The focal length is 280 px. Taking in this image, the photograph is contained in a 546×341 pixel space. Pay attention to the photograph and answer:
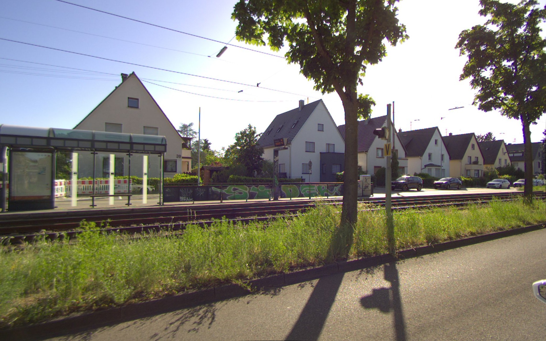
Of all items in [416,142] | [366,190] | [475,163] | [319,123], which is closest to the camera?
[366,190]

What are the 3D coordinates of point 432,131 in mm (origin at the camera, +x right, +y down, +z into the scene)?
(29287, -7383, 52163)

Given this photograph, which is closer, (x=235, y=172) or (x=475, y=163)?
(x=235, y=172)

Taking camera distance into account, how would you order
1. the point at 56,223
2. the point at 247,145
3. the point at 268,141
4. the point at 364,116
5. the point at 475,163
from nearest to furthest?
the point at 364,116 → the point at 56,223 → the point at 247,145 → the point at 268,141 → the point at 475,163

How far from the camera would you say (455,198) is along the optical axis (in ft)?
60.8

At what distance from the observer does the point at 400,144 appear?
155ft

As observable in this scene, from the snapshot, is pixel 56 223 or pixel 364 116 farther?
pixel 56 223

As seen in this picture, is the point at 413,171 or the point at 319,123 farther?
the point at 413,171

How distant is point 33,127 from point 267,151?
105 ft

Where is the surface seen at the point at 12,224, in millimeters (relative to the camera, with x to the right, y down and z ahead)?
(-8029, 1534, 8556)

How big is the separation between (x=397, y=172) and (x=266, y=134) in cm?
2005

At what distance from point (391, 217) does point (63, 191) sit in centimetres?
1980

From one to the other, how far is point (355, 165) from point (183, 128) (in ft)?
261

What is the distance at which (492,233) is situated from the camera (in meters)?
7.04

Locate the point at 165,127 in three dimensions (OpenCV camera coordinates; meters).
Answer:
(-11.18, -4.40, 28.63)

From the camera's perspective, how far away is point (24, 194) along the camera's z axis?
10479 mm

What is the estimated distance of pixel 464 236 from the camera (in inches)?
254

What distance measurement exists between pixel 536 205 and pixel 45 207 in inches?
763

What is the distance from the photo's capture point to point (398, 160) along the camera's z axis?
148ft

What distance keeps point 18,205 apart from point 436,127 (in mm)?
58502

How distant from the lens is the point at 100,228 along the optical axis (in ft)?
27.4

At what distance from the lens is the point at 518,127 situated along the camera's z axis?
11.8 m

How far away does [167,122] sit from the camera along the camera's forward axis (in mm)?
28718
